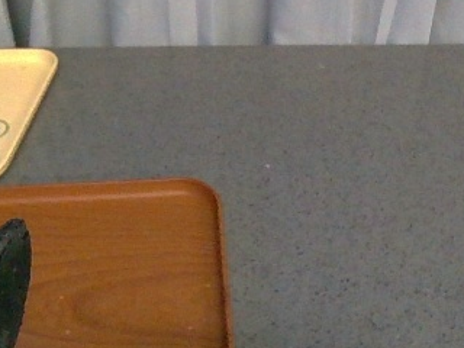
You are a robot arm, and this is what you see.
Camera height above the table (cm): 32.0
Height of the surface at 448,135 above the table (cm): 0.0
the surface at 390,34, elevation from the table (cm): 1.7
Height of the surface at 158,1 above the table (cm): 5.7
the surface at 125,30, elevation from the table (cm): 2.0
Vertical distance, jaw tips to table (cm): 24.5
